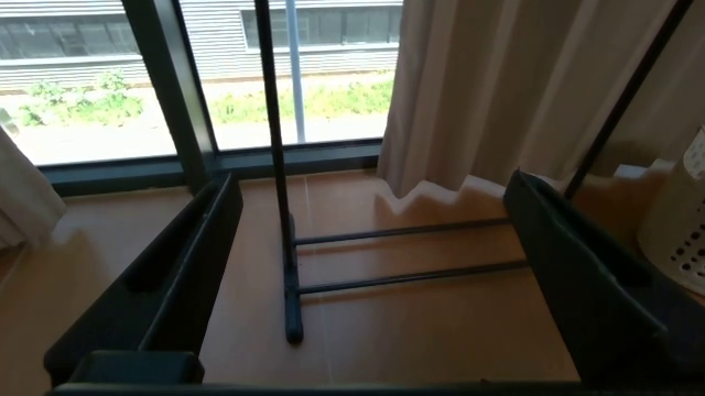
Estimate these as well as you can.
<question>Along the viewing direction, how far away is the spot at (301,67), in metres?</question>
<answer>Approx. 1.218 metres.</answer>
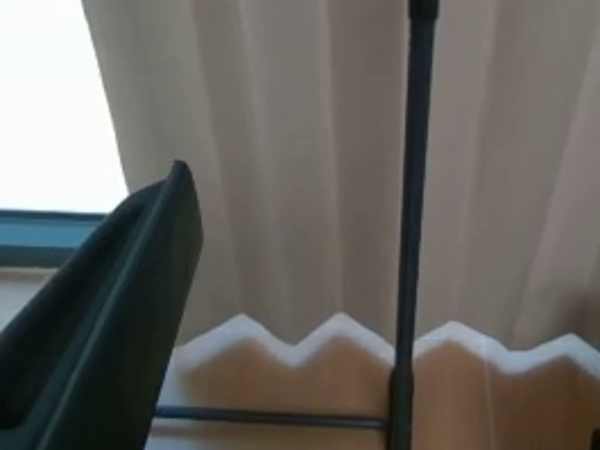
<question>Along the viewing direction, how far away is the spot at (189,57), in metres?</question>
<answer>Approx. 1.014 metres.</answer>
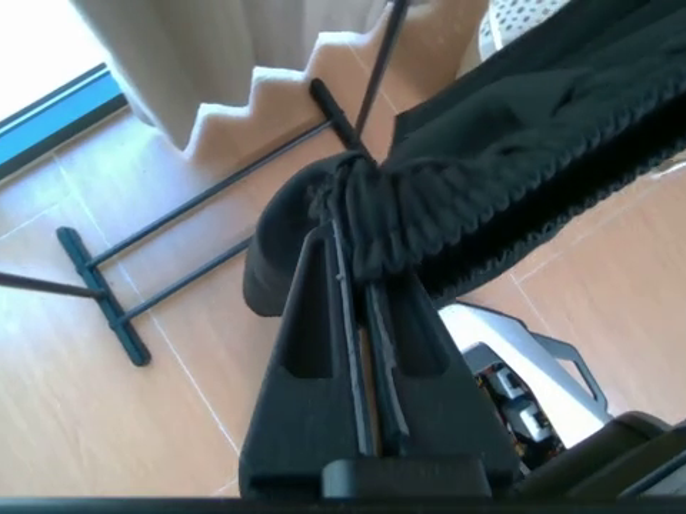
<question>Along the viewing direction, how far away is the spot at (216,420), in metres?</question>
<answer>Approx. 1.144 metres.</answer>
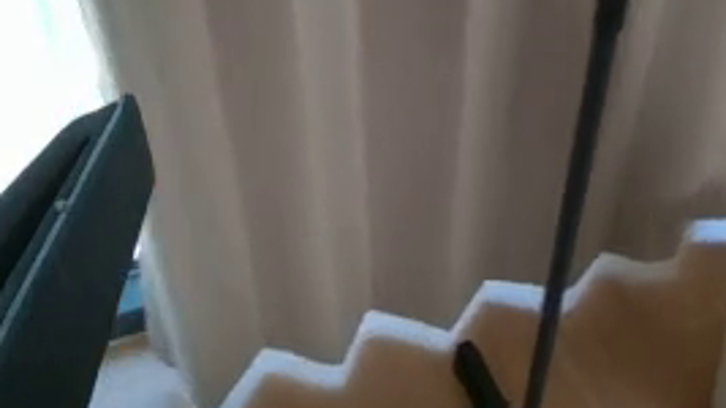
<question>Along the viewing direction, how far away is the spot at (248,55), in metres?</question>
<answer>Approx. 0.963 metres.</answer>
